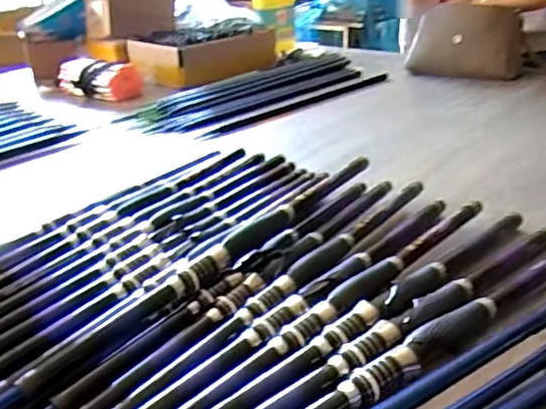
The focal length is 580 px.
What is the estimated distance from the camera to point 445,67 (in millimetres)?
1433

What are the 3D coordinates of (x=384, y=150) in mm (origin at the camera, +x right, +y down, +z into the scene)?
(195, -95, 1011)

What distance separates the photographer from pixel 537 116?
1157 millimetres

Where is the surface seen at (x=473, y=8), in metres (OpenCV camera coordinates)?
(0.474, -0.463, 1.372)

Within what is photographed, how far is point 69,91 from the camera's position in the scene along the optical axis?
5.082 feet

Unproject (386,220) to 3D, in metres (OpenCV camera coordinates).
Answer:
(0.146, 0.021, 0.740)

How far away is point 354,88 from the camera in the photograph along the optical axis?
1.47 meters

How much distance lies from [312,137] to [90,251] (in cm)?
52.9

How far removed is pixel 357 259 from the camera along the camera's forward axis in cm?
63.9

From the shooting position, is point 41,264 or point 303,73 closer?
point 41,264

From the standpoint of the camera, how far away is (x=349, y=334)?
52.3 centimetres

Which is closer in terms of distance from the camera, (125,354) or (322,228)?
(125,354)

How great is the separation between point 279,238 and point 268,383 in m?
0.24

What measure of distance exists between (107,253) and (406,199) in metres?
0.39

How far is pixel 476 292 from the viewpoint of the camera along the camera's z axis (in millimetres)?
585

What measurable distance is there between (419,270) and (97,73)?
3.754ft

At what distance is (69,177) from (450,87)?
88.2cm

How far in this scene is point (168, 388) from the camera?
0.48m

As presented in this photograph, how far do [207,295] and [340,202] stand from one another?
0.27m

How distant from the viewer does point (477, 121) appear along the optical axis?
1.12 meters

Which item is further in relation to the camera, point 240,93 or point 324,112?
point 240,93

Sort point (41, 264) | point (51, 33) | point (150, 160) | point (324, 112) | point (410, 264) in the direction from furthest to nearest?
point (51, 33) > point (324, 112) > point (150, 160) > point (41, 264) > point (410, 264)

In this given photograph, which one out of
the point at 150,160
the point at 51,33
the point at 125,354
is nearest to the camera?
the point at 125,354
